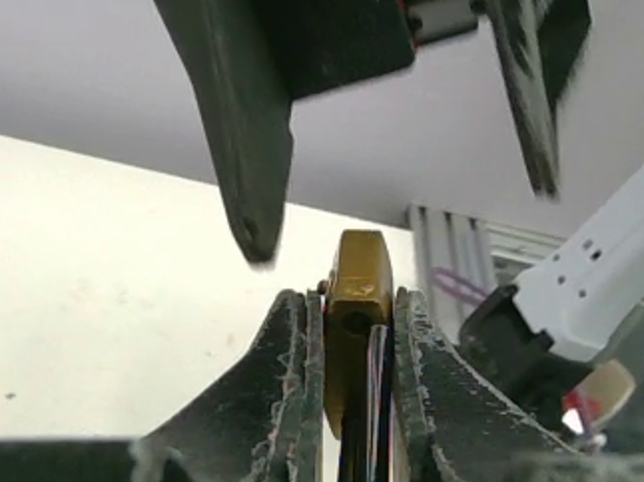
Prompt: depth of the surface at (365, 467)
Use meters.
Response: 0.11 m.

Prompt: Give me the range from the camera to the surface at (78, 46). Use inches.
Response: 30 in.

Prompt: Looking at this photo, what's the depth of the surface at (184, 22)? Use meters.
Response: 0.18 m.

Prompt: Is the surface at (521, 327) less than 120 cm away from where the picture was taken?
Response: Yes.

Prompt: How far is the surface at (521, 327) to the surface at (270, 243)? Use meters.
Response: 0.38 m.

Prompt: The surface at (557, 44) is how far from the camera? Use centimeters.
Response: 19 cm.

